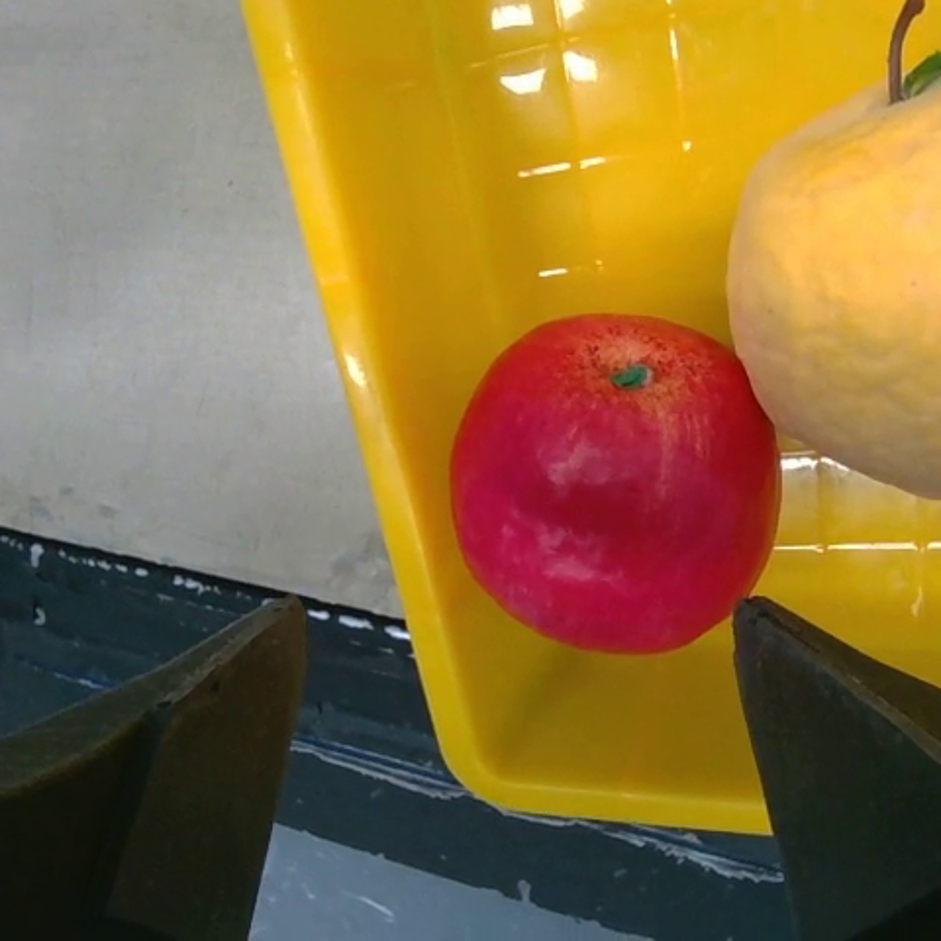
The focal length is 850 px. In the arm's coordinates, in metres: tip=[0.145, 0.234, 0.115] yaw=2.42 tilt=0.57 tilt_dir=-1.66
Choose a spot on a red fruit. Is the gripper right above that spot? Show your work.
Red fruit: pixel (614, 455)
Where the gripper would land: (571, 560)
Offset right in the picture ~ 0.007 m
Offset up in the picture ~ 0.022 m
Picture right, in the arm's axes = (cos(yaw), sin(yaw)) = (cos(2.42), sin(2.42)) = (-0.751, 0.661)
Picture up, in the arm's axes = (-sin(yaw), cos(yaw)) = (-0.661, -0.751)
Move = offset right * picture right + offset up * picture up = 0.007 * (-0.751, 0.661) + 0.022 * (-0.661, -0.751) = (-0.020, -0.012) m
Target = tip + move = (0.145, 0.234) + (-0.020, -0.012) = (0.125, 0.222) m
Distance to move = sqrt((-0.020)**2 + (-0.012)**2) = 0.023 m
Lined up (within 0.02 m)? 0.023 >= 0.02, so no
